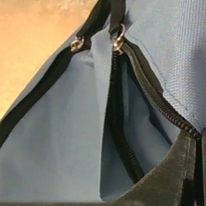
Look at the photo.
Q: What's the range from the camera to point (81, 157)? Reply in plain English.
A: Judging by eye, point (81, 157) is 29.8 centimetres from the camera.
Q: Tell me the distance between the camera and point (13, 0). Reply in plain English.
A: The distance from the camera to point (13, 0) is 48.6 centimetres.
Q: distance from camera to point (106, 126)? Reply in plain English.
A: From the lens, point (106, 126) is about 21.5 centimetres away.
